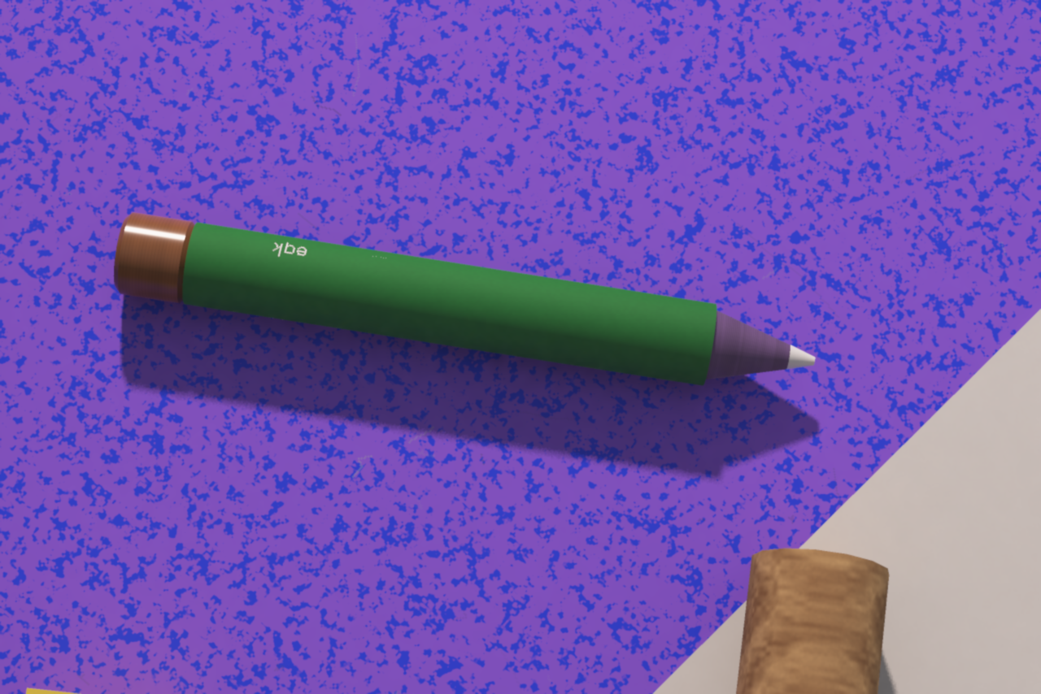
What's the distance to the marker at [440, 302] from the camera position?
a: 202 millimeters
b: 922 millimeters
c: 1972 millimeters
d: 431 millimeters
d
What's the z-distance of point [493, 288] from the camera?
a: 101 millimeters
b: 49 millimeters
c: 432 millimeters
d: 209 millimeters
c
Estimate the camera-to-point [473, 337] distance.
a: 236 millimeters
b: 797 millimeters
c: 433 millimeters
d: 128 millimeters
c
